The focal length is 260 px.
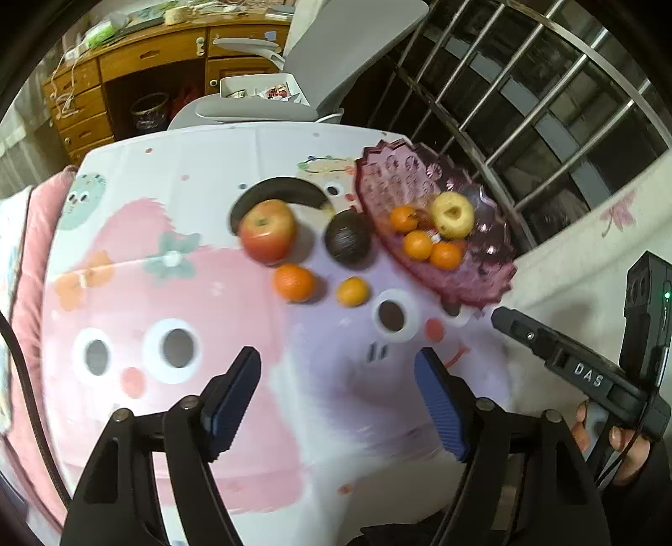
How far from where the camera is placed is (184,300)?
0.801ft

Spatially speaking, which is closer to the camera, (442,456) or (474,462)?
(474,462)

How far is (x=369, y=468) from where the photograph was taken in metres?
0.231

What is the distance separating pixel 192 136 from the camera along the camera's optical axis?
0.329 metres

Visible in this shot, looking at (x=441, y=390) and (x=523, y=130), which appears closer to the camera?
(x=441, y=390)

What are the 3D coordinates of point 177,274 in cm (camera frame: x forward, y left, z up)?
(25.2, 17.5, 1.1)

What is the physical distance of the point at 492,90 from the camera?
1.137 feet

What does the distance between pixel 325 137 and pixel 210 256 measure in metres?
0.289

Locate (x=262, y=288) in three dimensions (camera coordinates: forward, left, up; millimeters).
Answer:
(276, 78, -4)

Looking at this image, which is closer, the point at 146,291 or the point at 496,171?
the point at 146,291

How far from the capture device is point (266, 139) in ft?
1.193

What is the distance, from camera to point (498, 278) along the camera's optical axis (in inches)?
12.28

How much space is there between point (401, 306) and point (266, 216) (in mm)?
192

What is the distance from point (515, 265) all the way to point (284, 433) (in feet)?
1.230

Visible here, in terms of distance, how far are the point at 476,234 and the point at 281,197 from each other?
30.8 centimetres

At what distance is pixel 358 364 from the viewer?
27.4 centimetres

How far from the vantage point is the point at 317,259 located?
30.7 centimetres

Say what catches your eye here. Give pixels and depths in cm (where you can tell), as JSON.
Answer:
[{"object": "grey chair", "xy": [261, 104], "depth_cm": 36.7}, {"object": "wooden desk", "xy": [147, 54]}, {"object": "red apple", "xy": [268, 229], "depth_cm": 24.5}, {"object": "white curtain", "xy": [588, 235]}, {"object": "yellow apple", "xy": [453, 216], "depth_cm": 34.1}, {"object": "cartoon-print cloth", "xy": [168, 377], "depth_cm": 21.1}]
